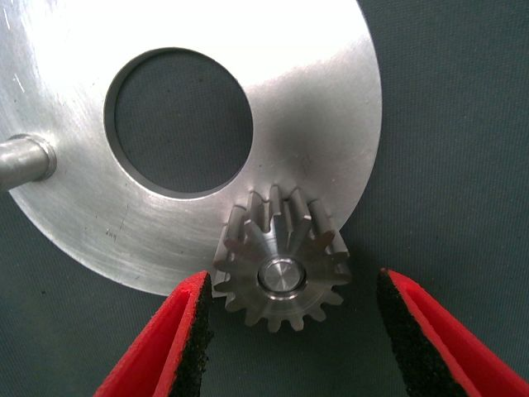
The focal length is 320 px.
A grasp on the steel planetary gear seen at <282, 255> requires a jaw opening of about 4cm.
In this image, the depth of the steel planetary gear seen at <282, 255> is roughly 9cm.
